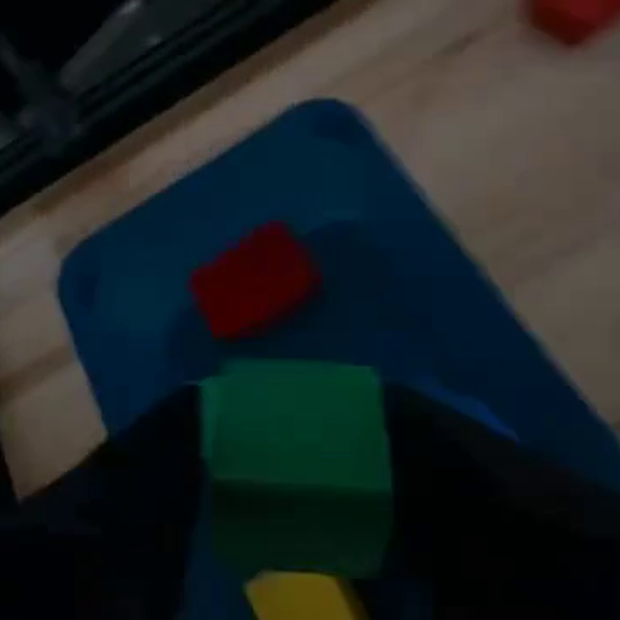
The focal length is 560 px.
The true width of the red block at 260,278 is 48 millimeters.
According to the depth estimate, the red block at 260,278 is 225 millimeters from the camera.
